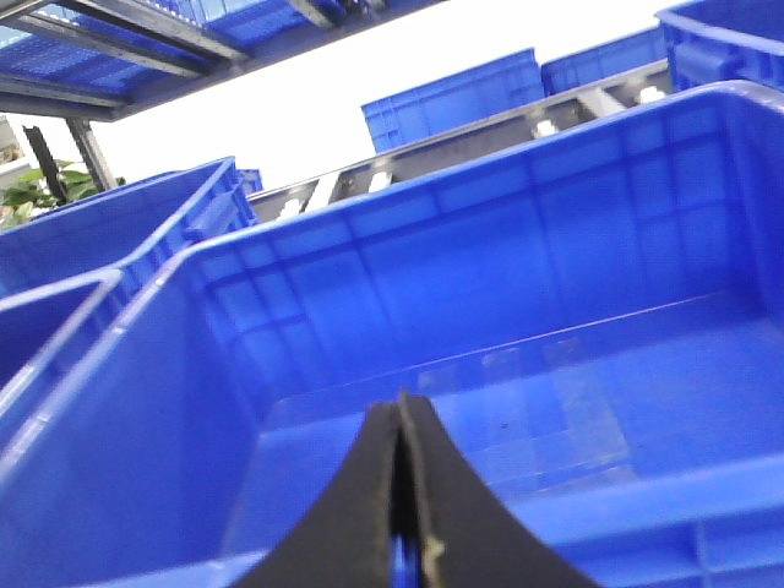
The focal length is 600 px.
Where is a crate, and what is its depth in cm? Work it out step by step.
Location: (431, 109)
Edges: (370, 130), (539, 72)
Size in the image = sqrt((539 - 370)^2 + (130 - 72)^2) = 179 px
Real size: about 37.3 cm
Depth = focal length * real size / size in the image = 600 * 37.3 / 179 = 125.0 cm
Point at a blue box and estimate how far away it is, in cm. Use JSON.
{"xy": [638, 49], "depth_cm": 142.9}
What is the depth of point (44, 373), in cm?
37.3
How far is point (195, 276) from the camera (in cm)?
46.6
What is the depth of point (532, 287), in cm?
45.9
